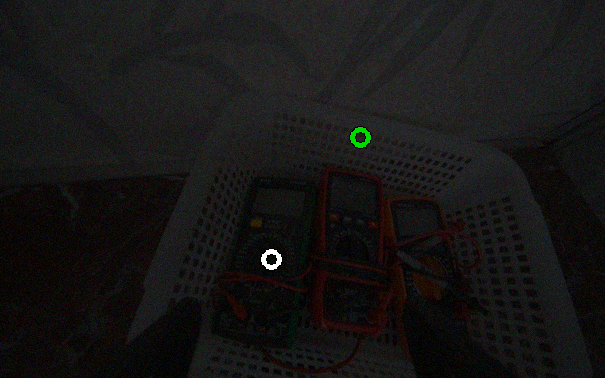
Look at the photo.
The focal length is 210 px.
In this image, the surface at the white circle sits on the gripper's left.
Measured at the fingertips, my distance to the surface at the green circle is 21.1 cm.
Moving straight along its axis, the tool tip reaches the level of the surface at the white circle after 10.4 cm.
